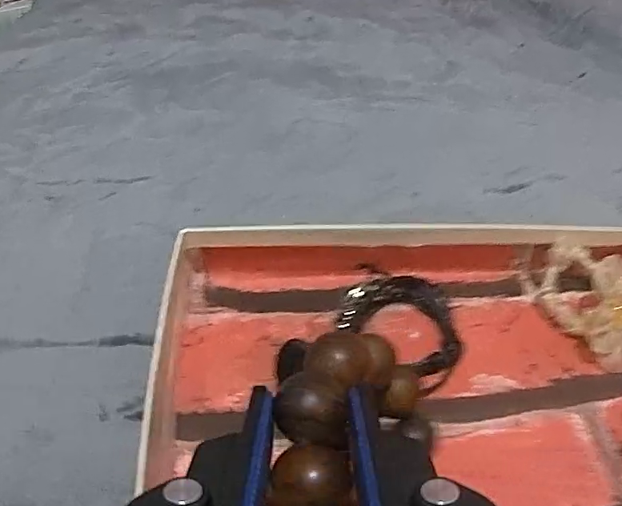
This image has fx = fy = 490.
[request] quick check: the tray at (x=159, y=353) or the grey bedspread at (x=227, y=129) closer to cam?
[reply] the tray
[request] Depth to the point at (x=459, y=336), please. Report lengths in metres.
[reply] 0.249 metres
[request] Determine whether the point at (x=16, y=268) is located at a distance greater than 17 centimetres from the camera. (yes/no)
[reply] yes
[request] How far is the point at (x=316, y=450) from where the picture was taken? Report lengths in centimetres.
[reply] 11.1 centimetres
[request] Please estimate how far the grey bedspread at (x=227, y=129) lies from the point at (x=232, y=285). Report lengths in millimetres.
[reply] 210 millimetres
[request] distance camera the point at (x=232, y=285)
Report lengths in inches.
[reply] 10.9 inches
